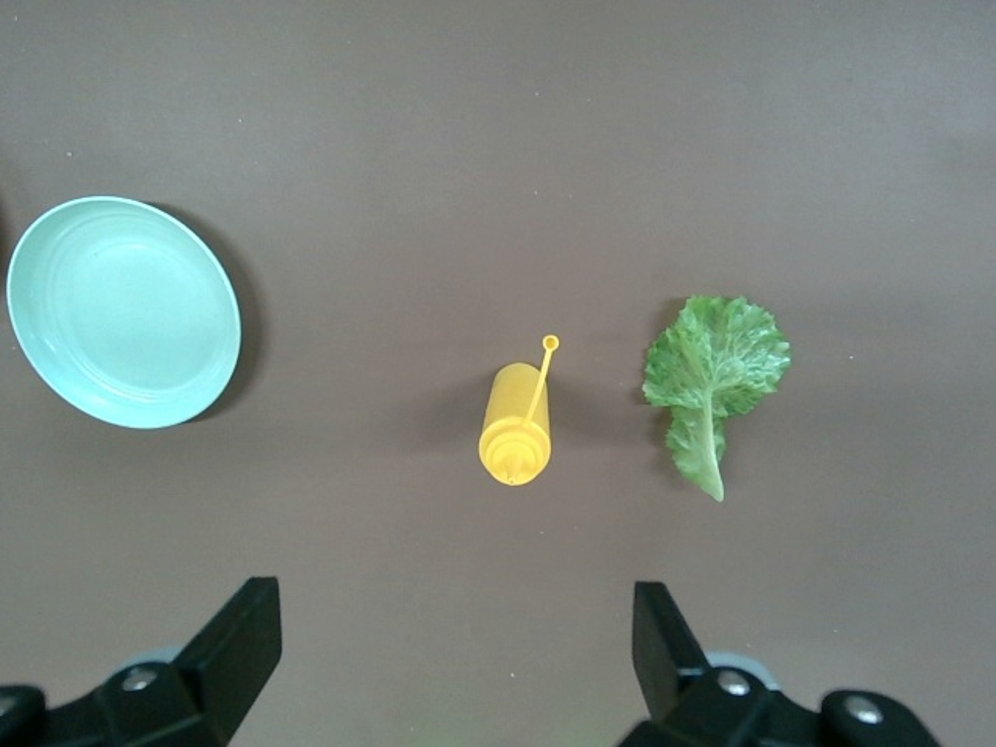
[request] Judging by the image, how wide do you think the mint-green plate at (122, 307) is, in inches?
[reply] ~7.9 inches
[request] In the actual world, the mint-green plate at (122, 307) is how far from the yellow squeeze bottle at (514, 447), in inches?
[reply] ~15.0 inches
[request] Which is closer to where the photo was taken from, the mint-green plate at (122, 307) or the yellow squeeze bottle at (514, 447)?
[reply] the yellow squeeze bottle
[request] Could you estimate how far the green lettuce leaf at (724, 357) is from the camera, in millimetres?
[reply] ~502 millimetres
